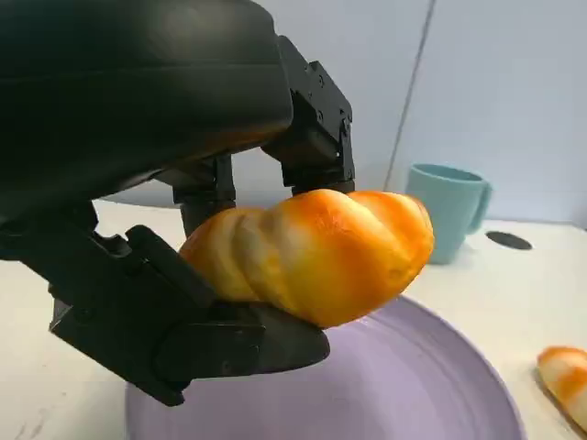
- closest between the mug at (448, 210) and the plate at (413, 384): plate
- the point at (515, 179) distance to camera (cm): 53.5
- depth to the point at (440, 13) (cm): 41.0
- the point at (414, 286) or the point at (130, 418) farther away: point at (414, 286)
- 3D dist the mug at (448, 210) to the point at (440, 13) (cm): 23.3
